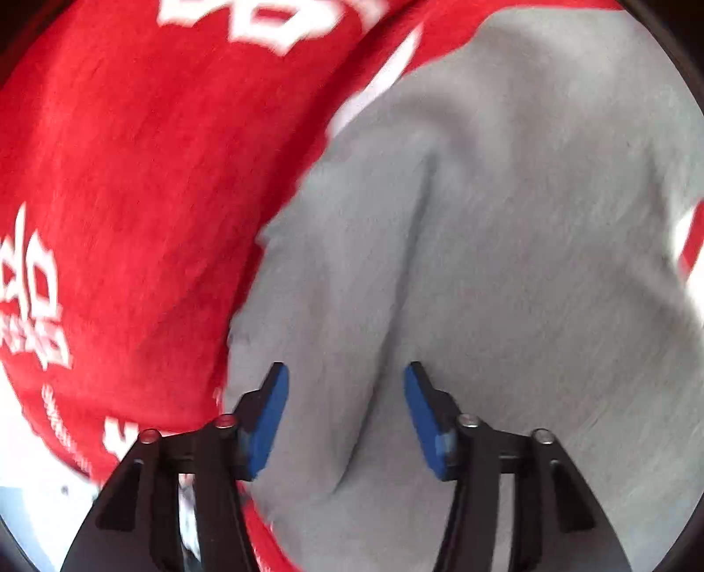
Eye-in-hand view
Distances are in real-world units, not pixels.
Measured point to point, pixel x=163, y=122 and pixel x=189, y=332 are 7.9 inches apart.
The depth offset of pixel x=189, y=332 relative to pixel x=246, y=435 is 6.7 inches.
Along the camera's viewing axis, pixel x=210, y=188 is 5.9 inches out.
The distance from pixel x=210, y=188 to pixel x=246, y=435 is 5.9 inches.
